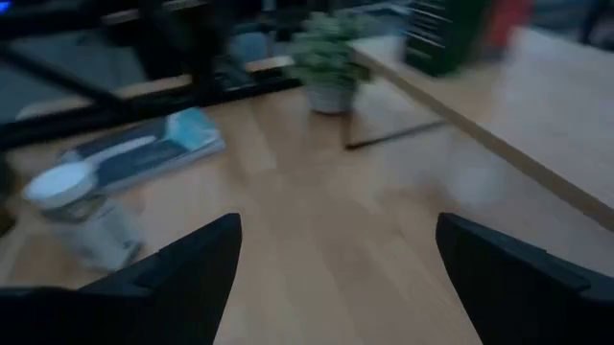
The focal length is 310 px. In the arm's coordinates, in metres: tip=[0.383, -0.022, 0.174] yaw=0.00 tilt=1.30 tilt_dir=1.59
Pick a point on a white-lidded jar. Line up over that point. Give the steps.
White-lidded jar: at (92, 225)
Where the gripper would land: below the picture
Gap right in the picture: about -0.207 m
Gap up in the picture: about 0.110 m
Picture right, in the arm's axes = (cos(yaw), sin(yaw)) = (cos(0.00), sin(0.00)) = (1.000, 0.000)
Picture up, in the arm's axes = (-sin(yaw), cos(yaw)) = (0.000, 1.000)
Move = gap right * picture right + gap up * picture up = -0.207 * (1.000, 0.000) + 0.110 * (0.000, 1.000) = (-0.207, 0.110) m
Target = tip + move = (0.383, -0.022) + (-0.207, 0.110) = (0.176, 0.088) m
Length of the move = sqrt((-0.207)^2 + 0.110^2) = 0.234 m
Lined up before moving (within 0.02 m)? 0.234 >= 0.02, so no
